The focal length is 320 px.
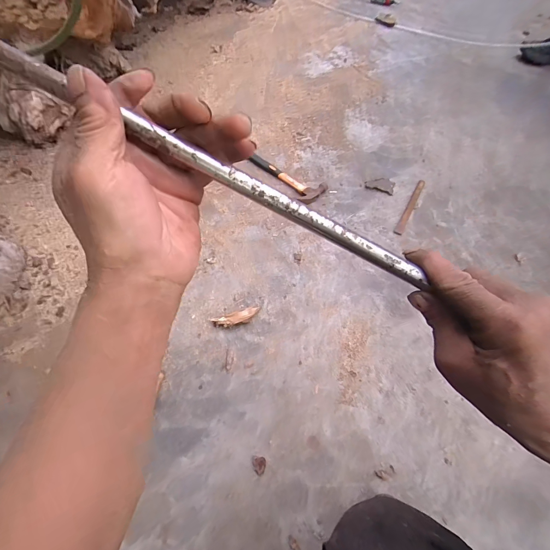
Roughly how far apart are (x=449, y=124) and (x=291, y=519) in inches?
53.31

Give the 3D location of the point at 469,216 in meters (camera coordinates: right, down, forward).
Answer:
(0.610, -0.185, 1.005)

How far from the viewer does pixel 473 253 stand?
0.937 meters

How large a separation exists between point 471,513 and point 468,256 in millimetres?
627

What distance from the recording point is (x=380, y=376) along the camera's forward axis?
29.39 inches

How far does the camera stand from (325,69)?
4.574 ft

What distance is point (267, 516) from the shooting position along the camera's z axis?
60.9 centimetres

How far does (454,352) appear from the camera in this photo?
0.220m

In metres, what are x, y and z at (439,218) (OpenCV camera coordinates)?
(0.514, -0.175, 1.001)

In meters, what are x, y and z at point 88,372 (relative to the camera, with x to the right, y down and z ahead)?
(-0.112, 0.058, 0.192)

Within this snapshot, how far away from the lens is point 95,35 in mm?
1131

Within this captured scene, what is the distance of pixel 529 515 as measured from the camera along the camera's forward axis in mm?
589

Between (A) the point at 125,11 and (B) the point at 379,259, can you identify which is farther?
(A) the point at 125,11

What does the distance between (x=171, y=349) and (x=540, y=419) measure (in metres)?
0.699

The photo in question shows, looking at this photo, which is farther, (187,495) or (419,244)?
(419,244)

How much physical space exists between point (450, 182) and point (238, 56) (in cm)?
105.3

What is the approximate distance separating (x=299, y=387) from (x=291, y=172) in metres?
0.686

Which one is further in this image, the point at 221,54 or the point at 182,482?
the point at 221,54

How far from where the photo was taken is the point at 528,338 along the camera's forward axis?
0.623 feet

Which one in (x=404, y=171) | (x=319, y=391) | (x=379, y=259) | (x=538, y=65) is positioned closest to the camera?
(x=379, y=259)

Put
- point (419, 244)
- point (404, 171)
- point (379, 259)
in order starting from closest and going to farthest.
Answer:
1. point (379, 259)
2. point (419, 244)
3. point (404, 171)

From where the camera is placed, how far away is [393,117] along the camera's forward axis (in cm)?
123.5

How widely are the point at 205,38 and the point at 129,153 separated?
5.408 feet
